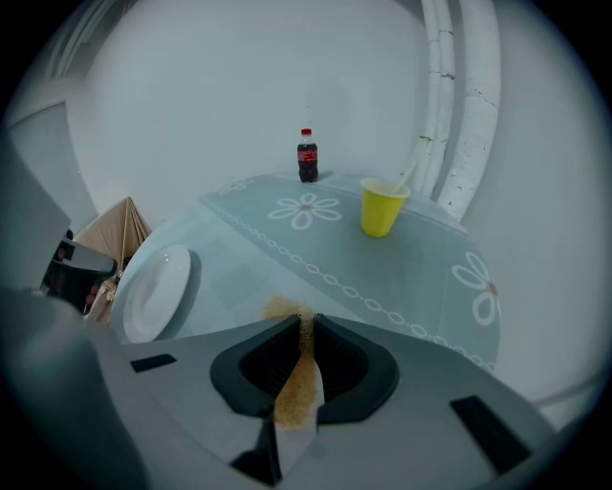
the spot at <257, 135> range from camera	0.63 metres
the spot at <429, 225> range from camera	0.24 metres
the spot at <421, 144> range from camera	0.15 metres
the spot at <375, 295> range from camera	0.15 metres
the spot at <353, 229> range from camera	0.24 metres
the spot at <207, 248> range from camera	0.23 metres
